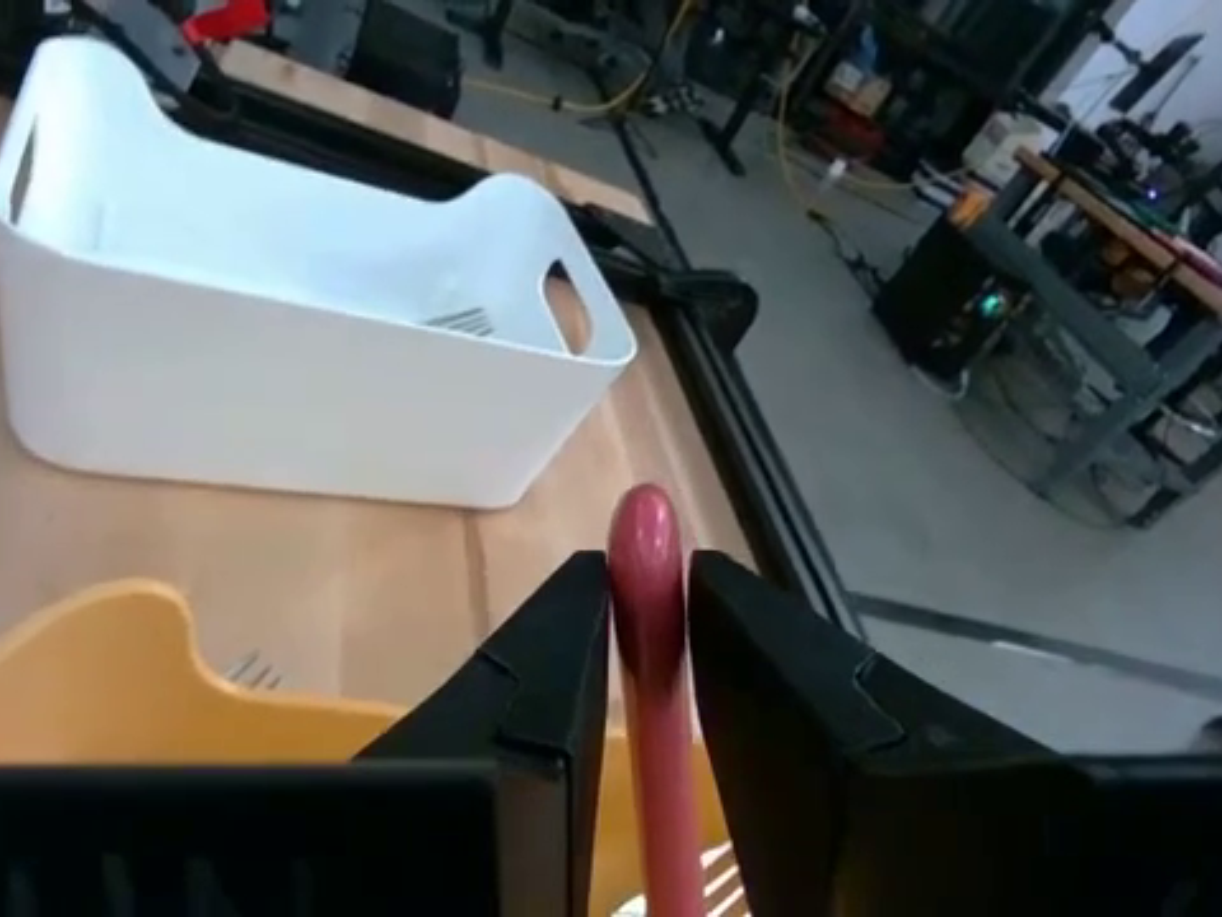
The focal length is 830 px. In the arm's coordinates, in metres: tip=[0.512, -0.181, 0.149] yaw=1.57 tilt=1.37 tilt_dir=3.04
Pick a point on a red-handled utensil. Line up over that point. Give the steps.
Red-handled utensil: at (642, 592)
Where the gripper would land: below the image
Gap right in the image ≈ -0.006 m
Gap up in the image ≈ -0.007 m, after correcting for the viewing angle (in raw pixels, the point is above the landing spot)
Image right, in the arm's axes = (cos(yaw), sin(yaw)) = (cos(1.57), sin(1.57)) = (0.001, 1.000)
Image up, in the arm's axes = (-sin(yaw), cos(yaw)) = (-1.000, 0.001)
Move = gap right × image right + gap up × image up = -0.006 × (0.001, 1.000) + (-0.007) × (-1.000, 0.001) = (0.007, -0.006) m
Goal = tip + move = (0.512, -0.181) + (0.007, -0.006) = (0.519, -0.187) m
Distance to move = √(0.007² + (-0.006)²) = 0.009 m
Lined up to begin with (within 0.02 m)? 0.009 < 0.02, so yes
